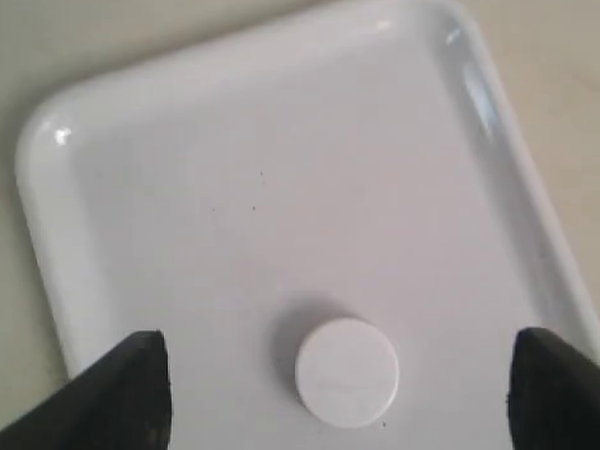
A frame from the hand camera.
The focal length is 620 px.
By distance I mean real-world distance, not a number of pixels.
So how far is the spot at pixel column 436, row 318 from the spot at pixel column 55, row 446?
My estimate is 19.3 cm.
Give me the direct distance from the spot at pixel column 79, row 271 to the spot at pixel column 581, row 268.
Close to 20.3 cm.
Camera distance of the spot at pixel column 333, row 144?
26.4 cm from the camera.
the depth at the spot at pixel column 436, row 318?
Close to 25.3 cm.
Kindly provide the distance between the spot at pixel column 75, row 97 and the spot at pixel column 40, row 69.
approx 2.6 cm
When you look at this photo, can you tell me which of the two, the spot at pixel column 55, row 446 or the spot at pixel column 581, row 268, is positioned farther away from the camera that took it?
The spot at pixel column 581, row 268 is more distant.
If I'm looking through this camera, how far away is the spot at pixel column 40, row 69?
27.4 cm, roughly.
